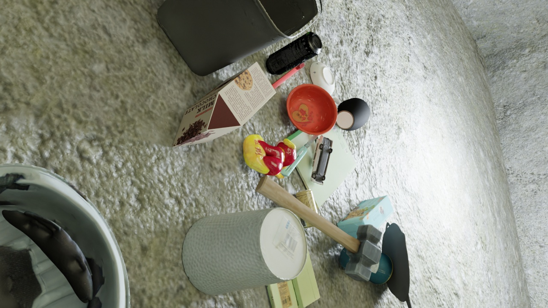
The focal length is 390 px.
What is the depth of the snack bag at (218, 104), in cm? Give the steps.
Edges: (173, 146), (269, 79)
Real size parallel to the image plane ≈ 21.0 cm
Apparent size = √((269 - 173)² + (146 - 79)²) = 117 px
Depth = focal length · real size / apparent size = 390 · 21.0 / 117 = 70.0 cm
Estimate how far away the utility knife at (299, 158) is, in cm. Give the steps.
Edges: (314, 135), (283, 176)
Real size parallel to the image plane ≈ 11.7 cm
Apparent size = √((314 - 283)² + (176 - 135)²) = 51 px
Depth = focal length · real size / apparent size = 390 · 11.7 / 51 = 89.5 cm
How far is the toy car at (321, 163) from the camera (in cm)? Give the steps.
Edges: (327, 137), (315, 183)
Real size parallel to the image plane ≈ 11.1 cm
Apparent size = √((327 - 315)² + (183 - 137)²) = 48 px
Depth = focal length · real size / apparent size = 390 · 11.1 / 48 = 90.2 cm
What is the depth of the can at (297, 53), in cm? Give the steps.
Edges: (267, 70), (320, 39)
Real size parallel to the image plane ≈ 14.1 cm
Apparent size = √((320 - 267)² + (70 - 39)²) = 61 px
Depth = focal length · real size / apparent size = 390 · 14.1 / 61 = 90.1 cm
